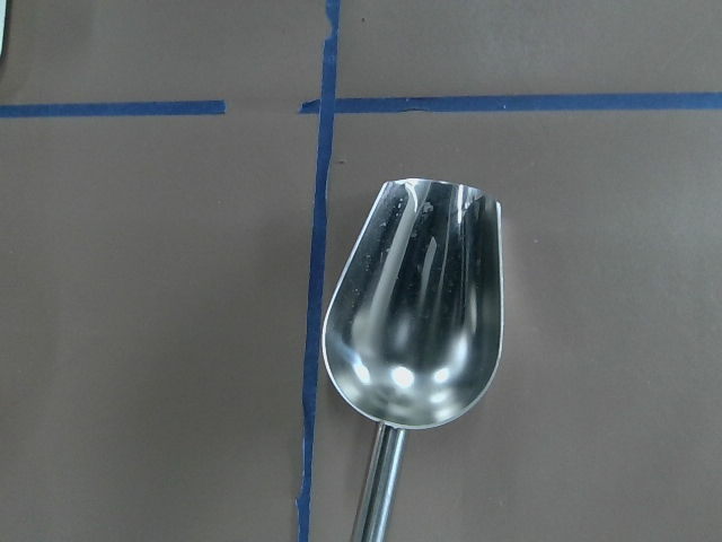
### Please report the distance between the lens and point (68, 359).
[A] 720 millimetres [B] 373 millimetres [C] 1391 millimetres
B

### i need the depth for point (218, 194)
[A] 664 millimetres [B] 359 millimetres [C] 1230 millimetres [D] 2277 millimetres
B

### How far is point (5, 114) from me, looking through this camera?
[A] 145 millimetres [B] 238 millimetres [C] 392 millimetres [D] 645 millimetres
C

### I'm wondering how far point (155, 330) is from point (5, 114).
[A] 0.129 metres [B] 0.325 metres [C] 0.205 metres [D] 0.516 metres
C

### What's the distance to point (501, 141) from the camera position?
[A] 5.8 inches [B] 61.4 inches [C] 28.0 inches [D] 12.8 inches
D

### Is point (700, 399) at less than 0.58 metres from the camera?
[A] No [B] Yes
B

